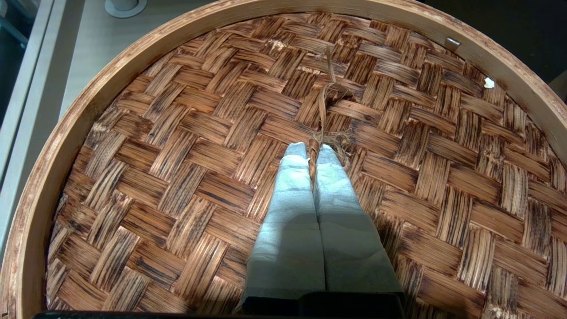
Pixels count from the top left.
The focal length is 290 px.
> whats closer to the camera the surface at [39, 101] or the surface at [180, 110]
The closer one is the surface at [180, 110].
> whats closer to the camera the surface at [246, 106] or the surface at [64, 21]
The closer one is the surface at [246, 106].
> whats closer to the camera the surface at [39, 130] or the surface at [191, 120]
The closer one is the surface at [191, 120].
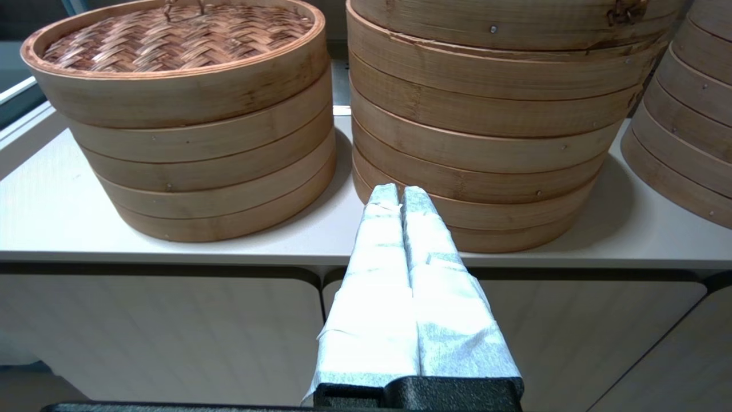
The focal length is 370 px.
> whats closer to the camera the surface at [461, 225] or the surface at [465, 27]
The closer one is the surface at [465, 27].
> whats closer to the camera the surface at [641, 72] or the surface at [668, 115]
The closer one is the surface at [641, 72].
> whats closer to the camera the surface at [699, 142] or the surface at [178, 127]
The closer one is the surface at [178, 127].
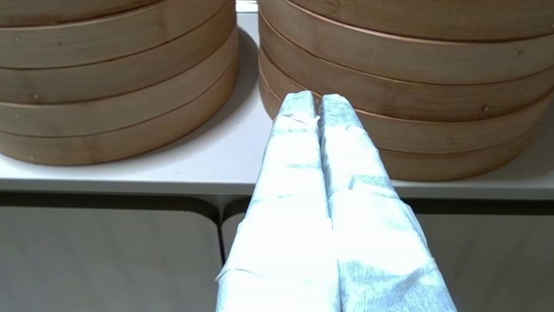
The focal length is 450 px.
> whats closer to the camera the surface at [492, 12] or the surface at [20, 287]
The closer one is the surface at [492, 12].
> whats closer to the camera the surface at [484, 149] or the surface at [471, 74]
The closer one is the surface at [471, 74].
> whats closer to the camera the surface at [452, 133] or the surface at [233, 112]
The closer one is the surface at [452, 133].
